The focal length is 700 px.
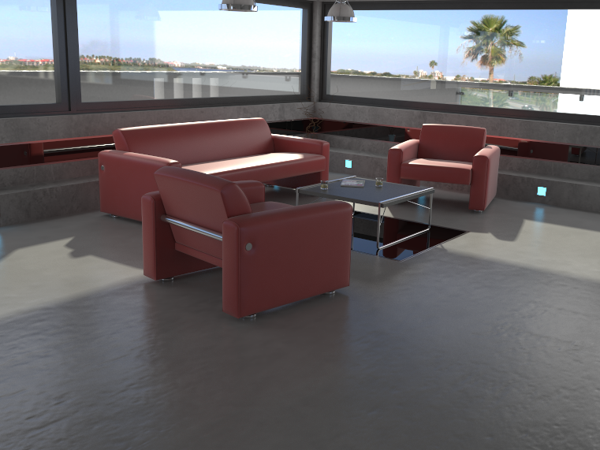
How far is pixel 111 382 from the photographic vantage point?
367cm

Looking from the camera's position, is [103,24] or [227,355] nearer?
[227,355]

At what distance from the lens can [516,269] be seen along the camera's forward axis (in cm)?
577

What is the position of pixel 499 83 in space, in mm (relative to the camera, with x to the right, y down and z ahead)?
(2648, -1885, 9151)

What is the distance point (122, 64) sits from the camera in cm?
809

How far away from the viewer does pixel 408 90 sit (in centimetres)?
1000

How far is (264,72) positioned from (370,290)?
5631mm

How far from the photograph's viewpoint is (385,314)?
15.4 feet

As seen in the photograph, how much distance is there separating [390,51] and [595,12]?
2893 mm

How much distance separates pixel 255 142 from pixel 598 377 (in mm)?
5557

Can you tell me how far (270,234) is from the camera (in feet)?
14.7

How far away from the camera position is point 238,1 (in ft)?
22.4

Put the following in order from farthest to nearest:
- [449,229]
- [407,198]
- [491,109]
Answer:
[491,109]
[449,229]
[407,198]

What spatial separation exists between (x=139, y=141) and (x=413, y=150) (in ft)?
10.7

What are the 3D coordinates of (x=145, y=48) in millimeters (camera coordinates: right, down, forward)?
(-1805, -2069, 8308)

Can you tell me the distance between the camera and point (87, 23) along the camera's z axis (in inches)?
301

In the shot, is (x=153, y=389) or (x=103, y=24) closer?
(x=153, y=389)

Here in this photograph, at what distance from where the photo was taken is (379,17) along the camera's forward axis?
1008cm

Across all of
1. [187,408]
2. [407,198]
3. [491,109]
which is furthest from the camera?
[491,109]

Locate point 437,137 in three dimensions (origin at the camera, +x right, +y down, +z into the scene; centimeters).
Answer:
(171, -109, 861)

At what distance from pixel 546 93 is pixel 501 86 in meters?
0.63

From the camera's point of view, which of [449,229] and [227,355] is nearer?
[227,355]

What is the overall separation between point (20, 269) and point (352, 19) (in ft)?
15.7
